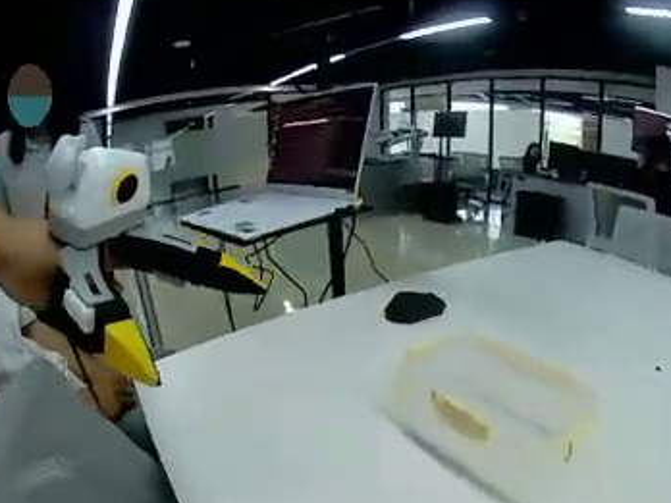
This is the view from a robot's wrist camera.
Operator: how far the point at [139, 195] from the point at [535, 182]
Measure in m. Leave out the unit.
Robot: 4.45
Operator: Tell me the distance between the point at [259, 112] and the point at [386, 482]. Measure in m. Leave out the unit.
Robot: 5.65
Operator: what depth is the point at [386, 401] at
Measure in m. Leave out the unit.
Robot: 0.42
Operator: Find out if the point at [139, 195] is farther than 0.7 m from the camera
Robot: No.
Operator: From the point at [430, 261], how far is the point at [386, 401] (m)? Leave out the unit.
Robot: 3.11
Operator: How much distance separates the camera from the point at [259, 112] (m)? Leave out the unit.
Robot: 5.40
